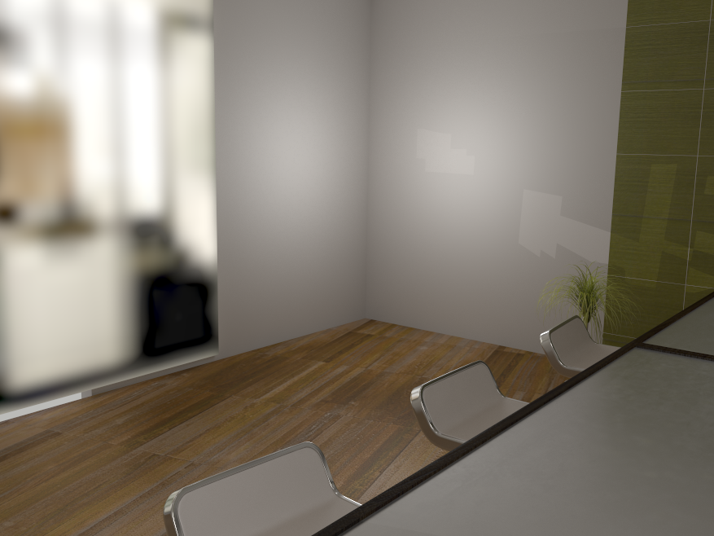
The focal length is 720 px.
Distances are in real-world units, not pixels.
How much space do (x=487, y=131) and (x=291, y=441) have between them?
9.59 feet

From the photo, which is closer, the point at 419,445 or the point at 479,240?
the point at 419,445

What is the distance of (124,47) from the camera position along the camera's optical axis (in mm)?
4264

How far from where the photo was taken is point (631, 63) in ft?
15.6

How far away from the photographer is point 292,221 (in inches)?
220

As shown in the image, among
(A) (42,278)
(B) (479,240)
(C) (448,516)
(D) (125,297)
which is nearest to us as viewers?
(C) (448,516)

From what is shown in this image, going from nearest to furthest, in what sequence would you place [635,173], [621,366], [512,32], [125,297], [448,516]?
[448,516] < [621,366] < [125,297] < [635,173] < [512,32]

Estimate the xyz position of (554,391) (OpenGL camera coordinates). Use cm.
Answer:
(32, -20, -117)

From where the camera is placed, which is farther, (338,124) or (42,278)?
(338,124)

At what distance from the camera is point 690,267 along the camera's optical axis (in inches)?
184

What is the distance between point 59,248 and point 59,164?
1.54 feet

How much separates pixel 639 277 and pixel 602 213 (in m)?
0.50

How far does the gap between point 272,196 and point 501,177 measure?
5.69 feet

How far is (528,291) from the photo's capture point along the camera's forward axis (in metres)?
5.43

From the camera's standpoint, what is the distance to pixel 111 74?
4216 millimetres

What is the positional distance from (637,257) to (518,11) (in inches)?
77.1

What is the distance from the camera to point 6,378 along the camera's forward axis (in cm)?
395

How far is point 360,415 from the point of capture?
413 cm

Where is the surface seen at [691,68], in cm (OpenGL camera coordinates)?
(212, 126, -453)

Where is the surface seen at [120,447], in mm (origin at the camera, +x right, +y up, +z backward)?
(-1192, -903, -3655)

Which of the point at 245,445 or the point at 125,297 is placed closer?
the point at 245,445

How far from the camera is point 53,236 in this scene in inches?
160

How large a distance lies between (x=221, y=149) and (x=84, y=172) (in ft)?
3.42
